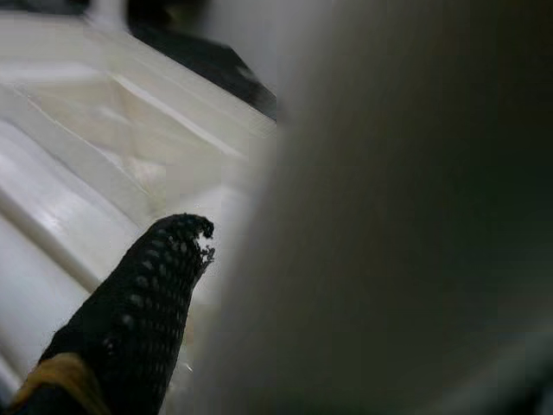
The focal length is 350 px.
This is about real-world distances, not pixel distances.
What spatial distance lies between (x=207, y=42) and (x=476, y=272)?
0.863m

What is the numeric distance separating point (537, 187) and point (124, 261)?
0.113 metres

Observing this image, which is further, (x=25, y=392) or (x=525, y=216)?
(x=525, y=216)

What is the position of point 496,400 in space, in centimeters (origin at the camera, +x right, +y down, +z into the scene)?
(7.4, 6.6, 11.8)

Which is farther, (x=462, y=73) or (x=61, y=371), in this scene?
(x=462, y=73)

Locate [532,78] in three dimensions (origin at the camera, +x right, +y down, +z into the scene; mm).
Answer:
(76, -39, 104)

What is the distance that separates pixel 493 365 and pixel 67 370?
0.407 ft

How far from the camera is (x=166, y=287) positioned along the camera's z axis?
0.073 metres

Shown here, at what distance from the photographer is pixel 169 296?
74 mm

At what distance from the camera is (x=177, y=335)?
7.8 cm

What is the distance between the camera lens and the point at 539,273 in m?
0.106

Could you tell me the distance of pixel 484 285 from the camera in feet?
0.365

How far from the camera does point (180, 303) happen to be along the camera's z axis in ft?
0.257

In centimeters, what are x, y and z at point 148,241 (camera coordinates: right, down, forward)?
(-2.9, 0.8, 7.8)

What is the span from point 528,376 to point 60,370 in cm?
14.0

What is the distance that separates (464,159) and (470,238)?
1.01 inches

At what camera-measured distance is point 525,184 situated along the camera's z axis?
0.103 metres

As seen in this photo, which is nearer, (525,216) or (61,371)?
(61,371)

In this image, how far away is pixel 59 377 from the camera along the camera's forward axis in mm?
63

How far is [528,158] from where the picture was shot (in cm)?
10.3
